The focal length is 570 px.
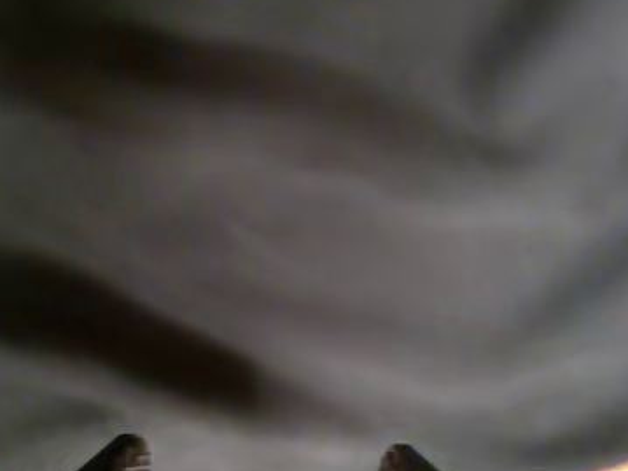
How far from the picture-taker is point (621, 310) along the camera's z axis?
0.173 metres

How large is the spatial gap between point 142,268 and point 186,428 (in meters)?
0.061

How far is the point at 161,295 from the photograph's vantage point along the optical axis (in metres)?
0.149

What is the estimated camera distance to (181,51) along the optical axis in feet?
0.391

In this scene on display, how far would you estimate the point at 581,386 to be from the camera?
188 mm

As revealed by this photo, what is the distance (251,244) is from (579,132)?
8.4 cm

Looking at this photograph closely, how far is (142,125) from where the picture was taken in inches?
4.95

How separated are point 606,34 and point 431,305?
77 millimetres

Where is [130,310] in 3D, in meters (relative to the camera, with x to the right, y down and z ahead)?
(-0.050, 0.020, 0.150)

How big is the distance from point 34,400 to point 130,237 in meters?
0.065

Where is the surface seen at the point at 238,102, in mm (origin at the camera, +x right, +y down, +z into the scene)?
(-17, -29, 127)

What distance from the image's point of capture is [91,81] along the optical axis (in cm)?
12.0

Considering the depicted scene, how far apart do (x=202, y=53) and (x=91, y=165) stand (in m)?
0.036

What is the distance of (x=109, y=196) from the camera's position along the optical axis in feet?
0.436

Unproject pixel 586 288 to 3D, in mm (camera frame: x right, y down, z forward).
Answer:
(77, 15, 167)

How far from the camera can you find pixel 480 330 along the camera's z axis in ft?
0.556

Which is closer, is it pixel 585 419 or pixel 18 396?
pixel 18 396

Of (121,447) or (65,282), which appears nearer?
(121,447)

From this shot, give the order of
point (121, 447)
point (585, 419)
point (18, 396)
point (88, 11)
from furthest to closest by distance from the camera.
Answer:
point (585, 419) > point (18, 396) > point (88, 11) > point (121, 447)

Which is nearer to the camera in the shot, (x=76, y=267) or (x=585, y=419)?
(x=76, y=267)

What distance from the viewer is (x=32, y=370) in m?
0.155

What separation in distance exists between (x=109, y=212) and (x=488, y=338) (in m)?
0.114

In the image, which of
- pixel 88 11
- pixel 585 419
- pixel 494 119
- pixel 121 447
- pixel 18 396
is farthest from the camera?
pixel 585 419
